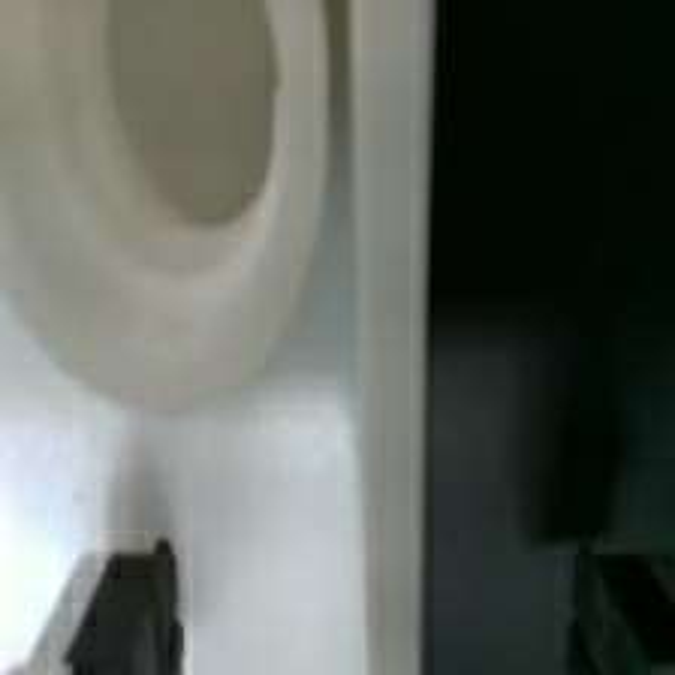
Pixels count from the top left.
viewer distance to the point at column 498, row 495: 4 inches
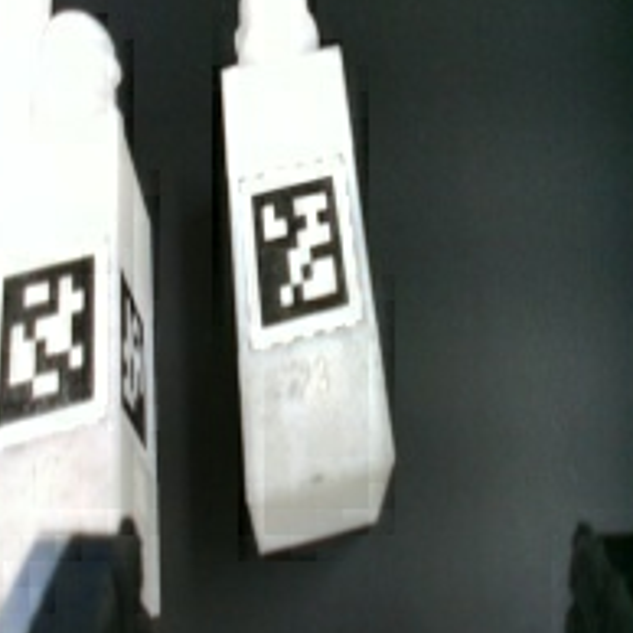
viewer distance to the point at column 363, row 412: 4 inches
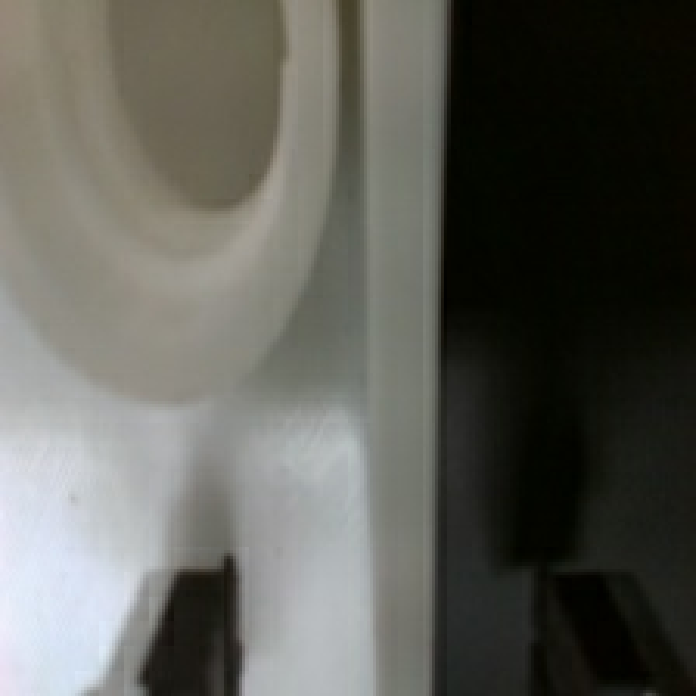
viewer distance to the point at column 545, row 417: 3 inches
